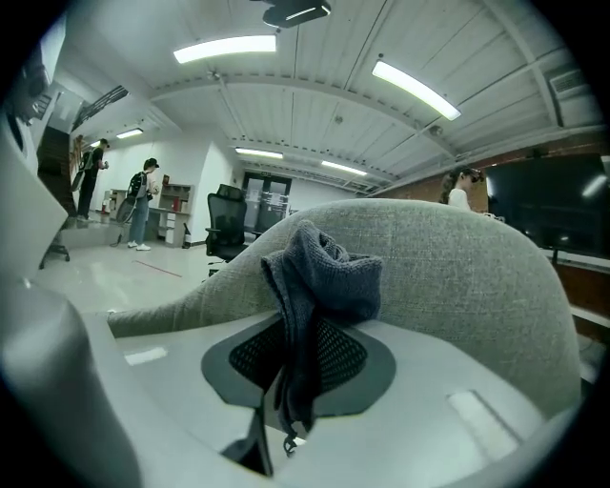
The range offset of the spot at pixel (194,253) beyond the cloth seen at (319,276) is 222 centimeters.
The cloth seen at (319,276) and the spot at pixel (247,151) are 380 centimeters apart.
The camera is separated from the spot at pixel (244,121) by 241 centimeters.
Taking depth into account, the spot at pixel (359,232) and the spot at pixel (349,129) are 316 centimeters apart.
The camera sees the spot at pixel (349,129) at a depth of 231 centimeters.
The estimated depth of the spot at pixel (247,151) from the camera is 297 centimeters.
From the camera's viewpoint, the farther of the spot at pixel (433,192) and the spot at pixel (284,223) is the spot at pixel (433,192).
